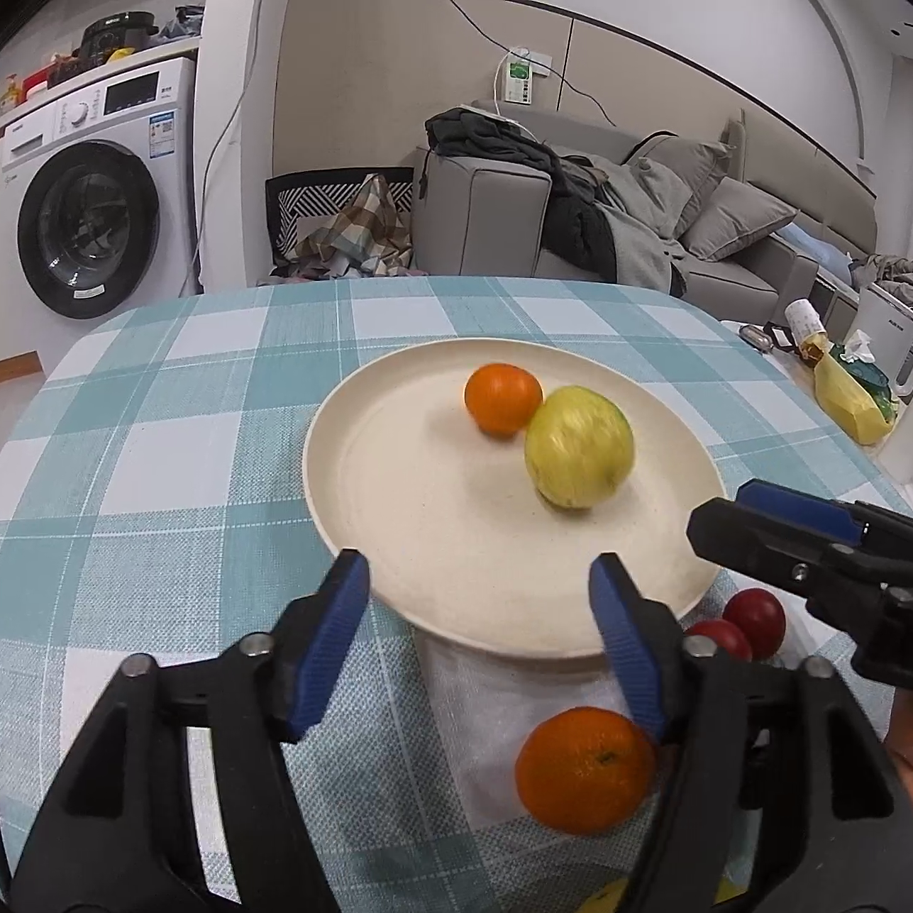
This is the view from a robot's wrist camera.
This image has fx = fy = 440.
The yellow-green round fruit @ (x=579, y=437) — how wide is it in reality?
48 mm.
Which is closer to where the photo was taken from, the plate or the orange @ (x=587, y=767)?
The orange.
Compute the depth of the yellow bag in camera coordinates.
478 mm.
